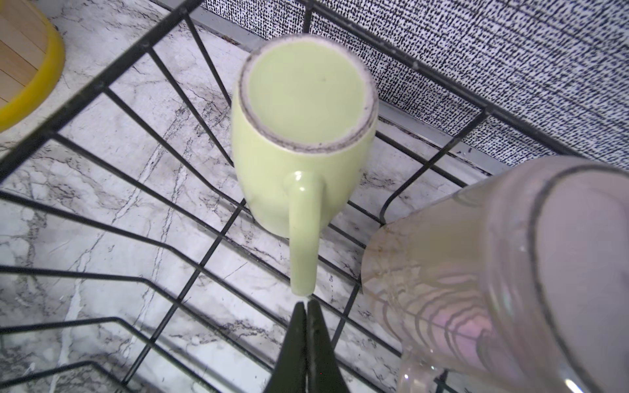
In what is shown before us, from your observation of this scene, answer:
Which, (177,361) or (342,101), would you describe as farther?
(177,361)

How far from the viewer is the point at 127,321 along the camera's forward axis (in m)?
0.17

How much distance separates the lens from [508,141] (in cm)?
22.5

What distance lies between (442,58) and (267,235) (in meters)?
0.22

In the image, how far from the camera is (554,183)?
0.07m

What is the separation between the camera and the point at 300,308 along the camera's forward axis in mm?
86

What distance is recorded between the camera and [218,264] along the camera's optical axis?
188 mm

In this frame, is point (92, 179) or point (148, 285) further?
point (92, 179)

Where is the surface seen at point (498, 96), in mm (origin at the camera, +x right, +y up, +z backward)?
(178, 82, -204)

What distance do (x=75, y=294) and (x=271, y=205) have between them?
18.9cm

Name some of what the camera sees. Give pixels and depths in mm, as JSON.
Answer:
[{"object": "mug", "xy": [299, 102], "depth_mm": 82}]

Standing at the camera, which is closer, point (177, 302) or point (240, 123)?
point (240, 123)

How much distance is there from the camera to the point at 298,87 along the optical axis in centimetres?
8.4

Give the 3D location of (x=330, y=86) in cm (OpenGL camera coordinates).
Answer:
(0.9, 3.8, -8.5)

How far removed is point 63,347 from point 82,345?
12 mm

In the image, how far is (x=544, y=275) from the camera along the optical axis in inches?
2.35

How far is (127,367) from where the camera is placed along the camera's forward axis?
6.29 inches

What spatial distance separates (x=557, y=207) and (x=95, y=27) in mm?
402
